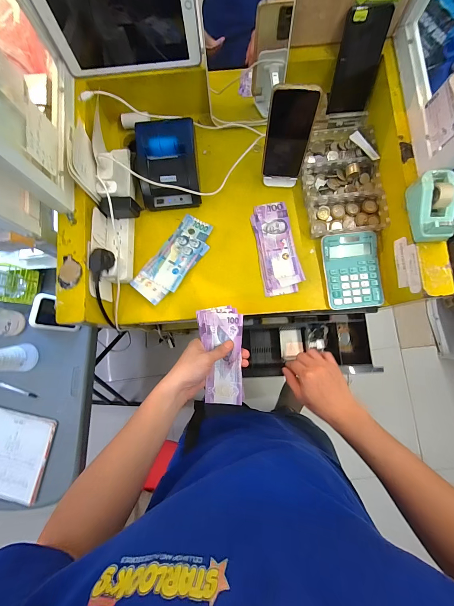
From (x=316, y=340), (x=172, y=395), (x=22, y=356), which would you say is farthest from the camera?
(x=22, y=356)

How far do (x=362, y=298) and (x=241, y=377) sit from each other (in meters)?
0.275

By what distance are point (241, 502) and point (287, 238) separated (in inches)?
17.51

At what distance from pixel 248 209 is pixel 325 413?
1.356 ft

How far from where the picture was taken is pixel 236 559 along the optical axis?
20.0 cm

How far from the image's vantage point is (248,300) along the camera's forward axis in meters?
0.546

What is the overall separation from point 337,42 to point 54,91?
1.689 ft

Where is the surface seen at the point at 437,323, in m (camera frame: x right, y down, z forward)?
(1.062, 0.103, 1.376)

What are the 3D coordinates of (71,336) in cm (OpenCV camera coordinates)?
(-41.8, 9.1, 73.5)

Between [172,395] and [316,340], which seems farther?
[316,340]

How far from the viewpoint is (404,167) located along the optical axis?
46.9 centimetres

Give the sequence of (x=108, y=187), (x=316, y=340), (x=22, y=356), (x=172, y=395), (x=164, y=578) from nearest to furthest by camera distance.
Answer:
(x=164, y=578), (x=172, y=395), (x=108, y=187), (x=316, y=340), (x=22, y=356)

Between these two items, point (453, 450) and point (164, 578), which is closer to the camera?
point (164, 578)

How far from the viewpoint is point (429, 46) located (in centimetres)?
130.4

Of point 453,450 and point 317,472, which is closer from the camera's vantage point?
point 317,472

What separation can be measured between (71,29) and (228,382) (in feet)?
2.475

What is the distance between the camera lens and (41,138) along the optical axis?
1.368 ft

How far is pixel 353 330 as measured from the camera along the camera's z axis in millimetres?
599

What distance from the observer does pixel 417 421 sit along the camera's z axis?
1.350 metres

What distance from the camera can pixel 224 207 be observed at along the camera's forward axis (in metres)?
0.567

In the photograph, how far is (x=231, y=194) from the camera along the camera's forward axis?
570mm

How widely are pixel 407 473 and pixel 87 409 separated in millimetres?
713

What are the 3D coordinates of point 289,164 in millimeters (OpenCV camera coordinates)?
(145, -319, 629)
